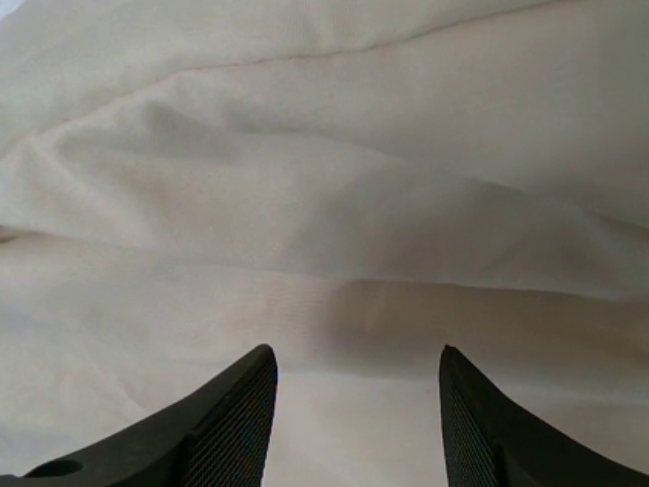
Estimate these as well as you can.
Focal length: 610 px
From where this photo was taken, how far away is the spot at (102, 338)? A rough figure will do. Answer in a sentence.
The z-distance from the camera to the spot at (102, 338) is 8 in.

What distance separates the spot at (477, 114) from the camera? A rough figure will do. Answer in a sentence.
The estimated depth of the spot at (477, 114) from the camera is 4 in.

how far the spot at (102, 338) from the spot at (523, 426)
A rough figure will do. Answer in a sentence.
As the crow flies, the spot at (102, 338) to the spot at (523, 426) is 6 in.

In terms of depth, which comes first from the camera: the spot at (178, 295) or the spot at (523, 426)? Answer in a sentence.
Comparing the spot at (178, 295) and the spot at (523, 426), the smaller distance from the camera belongs to the spot at (523, 426).

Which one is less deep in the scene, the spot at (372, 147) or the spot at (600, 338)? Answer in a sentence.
Between the spot at (372, 147) and the spot at (600, 338), the one closer to the camera is the spot at (372, 147).

